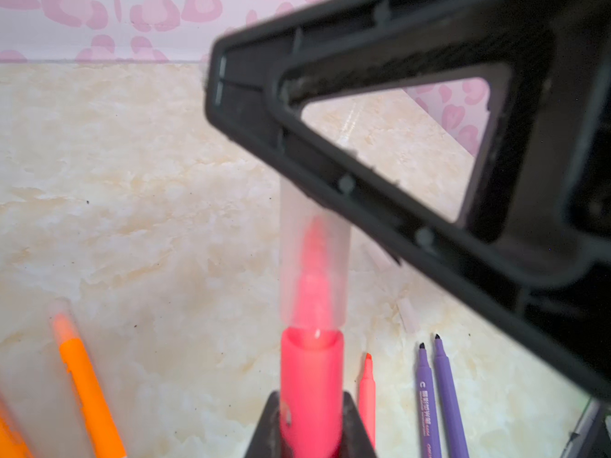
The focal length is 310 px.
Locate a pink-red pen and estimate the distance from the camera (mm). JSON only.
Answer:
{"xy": [309, 386], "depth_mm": 66}

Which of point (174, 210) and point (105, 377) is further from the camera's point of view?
point (174, 210)

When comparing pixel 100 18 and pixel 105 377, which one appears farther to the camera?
pixel 100 18

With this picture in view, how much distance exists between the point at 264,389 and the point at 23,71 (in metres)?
0.49

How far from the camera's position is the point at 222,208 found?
37.3 centimetres

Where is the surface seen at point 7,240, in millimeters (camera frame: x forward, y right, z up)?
(280, -270, -10)

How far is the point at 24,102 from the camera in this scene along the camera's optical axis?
37.9cm

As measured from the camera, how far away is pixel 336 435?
0.224 ft

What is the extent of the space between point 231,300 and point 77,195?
19.4 centimetres

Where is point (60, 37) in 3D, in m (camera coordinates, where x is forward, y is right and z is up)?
(0.452, -0.355, 0.260)

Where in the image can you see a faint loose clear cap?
(407,313)

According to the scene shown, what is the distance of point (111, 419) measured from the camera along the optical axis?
0.737 ft

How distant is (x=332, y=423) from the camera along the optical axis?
67 mm

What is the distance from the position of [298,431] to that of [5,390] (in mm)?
272

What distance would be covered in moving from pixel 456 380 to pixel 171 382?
11.36 inches

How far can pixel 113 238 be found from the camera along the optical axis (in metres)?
0.31

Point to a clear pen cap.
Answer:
(313,254)

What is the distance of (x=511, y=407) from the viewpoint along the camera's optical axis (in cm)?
33.1

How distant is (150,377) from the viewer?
0.824 feet
